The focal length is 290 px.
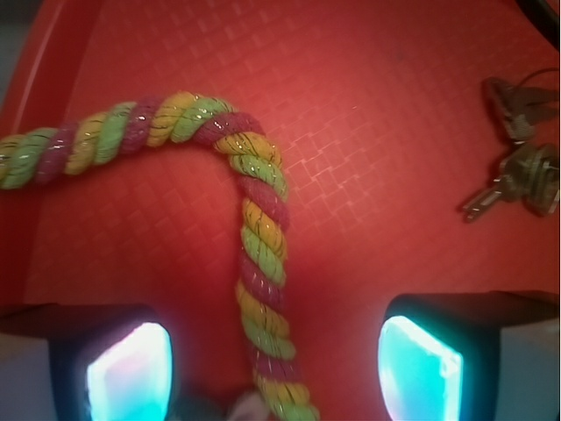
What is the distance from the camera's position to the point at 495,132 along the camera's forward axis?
129 mm

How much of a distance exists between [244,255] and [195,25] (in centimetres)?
9.6

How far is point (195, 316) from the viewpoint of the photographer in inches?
4.51

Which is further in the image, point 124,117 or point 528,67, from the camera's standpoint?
point 528,67

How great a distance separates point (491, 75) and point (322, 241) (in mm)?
117

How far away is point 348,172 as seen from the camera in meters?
0.12

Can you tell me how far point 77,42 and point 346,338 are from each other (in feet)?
0.54

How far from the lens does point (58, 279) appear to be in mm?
110

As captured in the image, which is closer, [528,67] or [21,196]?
[21,196]

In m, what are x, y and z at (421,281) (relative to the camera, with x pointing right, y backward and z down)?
(0.069, -0.126, 0.030)

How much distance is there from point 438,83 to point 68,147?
0.507 feet

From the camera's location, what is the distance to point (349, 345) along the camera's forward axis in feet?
0.40

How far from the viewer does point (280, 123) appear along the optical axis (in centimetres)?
11.9

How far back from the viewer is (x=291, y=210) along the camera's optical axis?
0.12 meters

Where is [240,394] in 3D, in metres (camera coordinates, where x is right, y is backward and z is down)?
(-0.010, -0.114, 0.072)

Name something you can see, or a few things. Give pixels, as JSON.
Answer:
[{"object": "multicolored rope", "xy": [259, 264]}]

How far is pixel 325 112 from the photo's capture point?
0.397 feet
